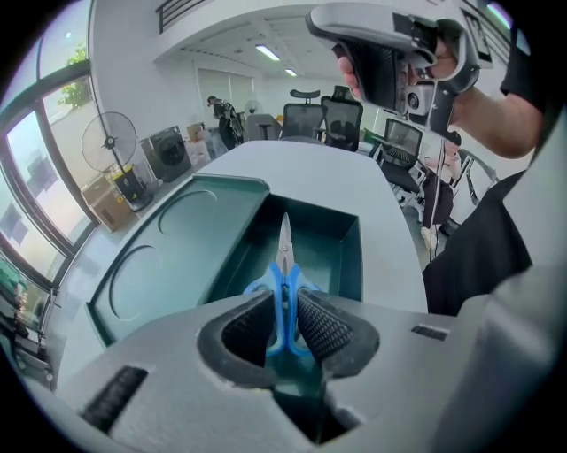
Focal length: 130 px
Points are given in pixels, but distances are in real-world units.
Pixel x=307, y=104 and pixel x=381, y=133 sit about 14.0 ft from each other.
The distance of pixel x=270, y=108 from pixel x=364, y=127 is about 12.8 ft.
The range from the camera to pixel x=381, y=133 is 11.6 ft.
